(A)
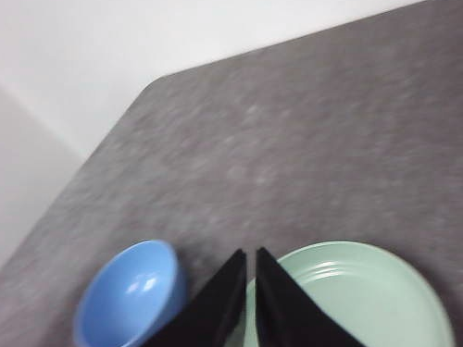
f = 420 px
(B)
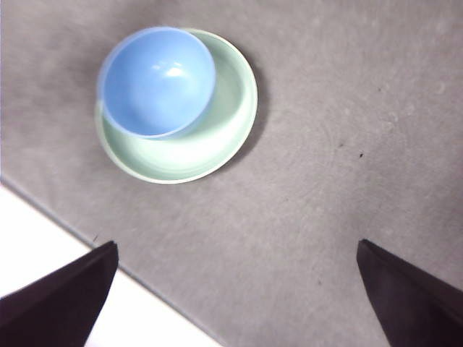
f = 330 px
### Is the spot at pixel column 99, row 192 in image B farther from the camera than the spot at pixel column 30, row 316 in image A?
No

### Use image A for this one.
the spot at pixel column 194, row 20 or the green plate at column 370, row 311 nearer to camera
The green plate at column 370, row 311

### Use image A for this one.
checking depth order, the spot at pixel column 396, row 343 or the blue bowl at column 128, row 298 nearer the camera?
The spot at pixel column 396, row 343

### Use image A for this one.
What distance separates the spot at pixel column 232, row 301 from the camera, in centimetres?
9.1 centimeters

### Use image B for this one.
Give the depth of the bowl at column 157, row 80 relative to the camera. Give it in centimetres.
41.7 centimeters

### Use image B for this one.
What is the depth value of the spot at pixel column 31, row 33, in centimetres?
49.3 centimeters

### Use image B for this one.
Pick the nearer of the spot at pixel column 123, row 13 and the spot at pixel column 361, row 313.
The spot at pixel column 361, row 313

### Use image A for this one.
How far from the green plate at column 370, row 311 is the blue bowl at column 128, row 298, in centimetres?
30.5 centimeters

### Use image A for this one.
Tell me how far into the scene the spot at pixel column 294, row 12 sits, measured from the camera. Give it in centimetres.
75.4 centimeters

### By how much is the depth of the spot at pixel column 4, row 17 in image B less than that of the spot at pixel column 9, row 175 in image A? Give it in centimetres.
69.8 centimeters

